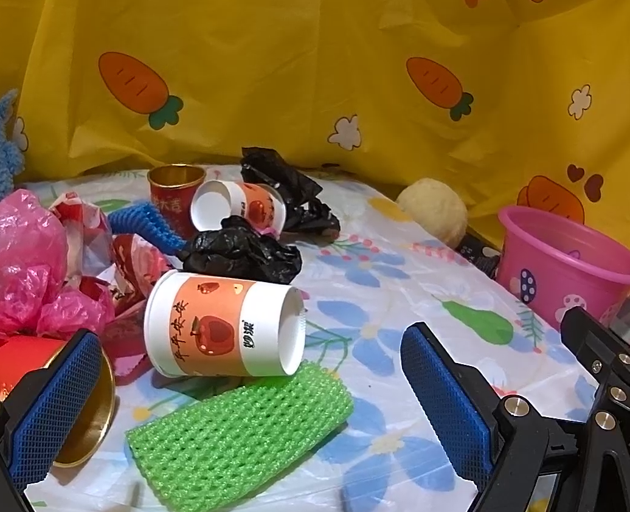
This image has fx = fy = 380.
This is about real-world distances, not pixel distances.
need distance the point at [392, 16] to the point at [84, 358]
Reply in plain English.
The direct distance between the point at [392, 16] and the point at [84, 358] works out to 70.4 cm.
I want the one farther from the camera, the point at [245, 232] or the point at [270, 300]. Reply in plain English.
For the point at [245, 232] versus the point at [270, 300], the deeper object is the point at [245, 232].
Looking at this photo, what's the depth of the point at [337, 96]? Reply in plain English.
The camera sees the point at [337, 96] at a depth of 53.0 cm.
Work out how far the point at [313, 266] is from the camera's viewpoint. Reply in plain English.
The point at [313, 266] sits 39.8 cm from the camera.
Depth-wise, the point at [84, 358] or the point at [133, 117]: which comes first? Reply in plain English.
When the point at [84, 358] and the point at [133, 117] are compared by distance to the camera, the closer is the point at [84, 358].
